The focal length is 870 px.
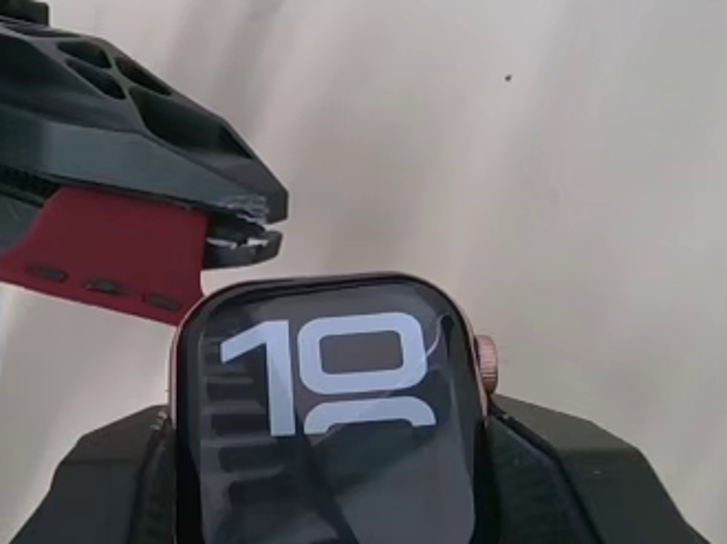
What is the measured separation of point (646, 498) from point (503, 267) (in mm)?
119

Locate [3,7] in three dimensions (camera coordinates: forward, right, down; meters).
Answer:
(0.146, -0.062, -0.046)

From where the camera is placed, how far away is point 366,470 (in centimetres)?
8.7

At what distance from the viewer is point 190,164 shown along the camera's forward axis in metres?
0.107

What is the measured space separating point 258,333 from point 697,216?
0.100 m

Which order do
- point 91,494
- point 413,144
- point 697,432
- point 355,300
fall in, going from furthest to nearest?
1. point 413,144
2. point 697,432
3. point 355,300
4. point 91,494

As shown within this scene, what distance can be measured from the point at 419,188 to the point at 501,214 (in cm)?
2.5

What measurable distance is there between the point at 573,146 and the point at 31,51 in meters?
0.116

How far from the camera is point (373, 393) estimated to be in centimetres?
9.4

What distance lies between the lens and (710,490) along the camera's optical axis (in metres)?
0.154

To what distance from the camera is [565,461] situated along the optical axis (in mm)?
78

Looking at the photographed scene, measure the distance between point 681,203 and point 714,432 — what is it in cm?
4.2

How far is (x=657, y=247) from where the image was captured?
0.561ft

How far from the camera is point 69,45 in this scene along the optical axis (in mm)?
115

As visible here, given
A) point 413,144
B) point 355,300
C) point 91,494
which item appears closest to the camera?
point 91,494

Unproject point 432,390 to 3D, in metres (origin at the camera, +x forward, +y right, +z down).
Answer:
(0.094, 0.007, 0.013)

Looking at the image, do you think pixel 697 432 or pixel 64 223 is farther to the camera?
pixel 697 432

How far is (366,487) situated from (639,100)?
0.402 ft

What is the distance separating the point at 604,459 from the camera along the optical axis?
0.261 feet

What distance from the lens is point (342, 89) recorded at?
239mm

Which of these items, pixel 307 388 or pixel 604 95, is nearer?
pixel 307 388

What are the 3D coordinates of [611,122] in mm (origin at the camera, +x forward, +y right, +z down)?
(185, 49, -30)

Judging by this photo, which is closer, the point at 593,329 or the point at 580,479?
the point at 580,479
